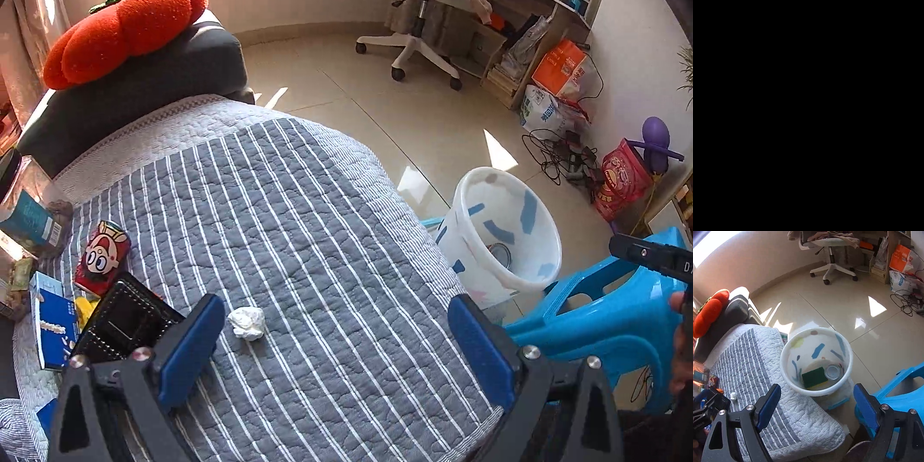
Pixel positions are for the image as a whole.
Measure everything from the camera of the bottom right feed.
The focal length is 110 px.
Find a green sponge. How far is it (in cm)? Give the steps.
Position in the image: (814, 376)
Edge pixels: (803, 382), (824, 374)
Apparent size = sqrt((824 - 803)^2 + (382 - 374)^2) = 22 px
Actual size: about 8.1 cm
Depth = focal length * actual size / apparent size = 110 * 8.1 / 22 = 40.5 cm
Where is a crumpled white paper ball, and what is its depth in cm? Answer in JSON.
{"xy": [733, 396], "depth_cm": 28.6}
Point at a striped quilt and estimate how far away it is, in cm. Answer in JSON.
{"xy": [749, 366], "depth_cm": 34.6}
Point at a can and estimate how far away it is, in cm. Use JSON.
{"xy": [832, 372], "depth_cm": 40.9}
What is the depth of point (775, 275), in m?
1.143
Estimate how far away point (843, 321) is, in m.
0.698
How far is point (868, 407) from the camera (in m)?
0.073
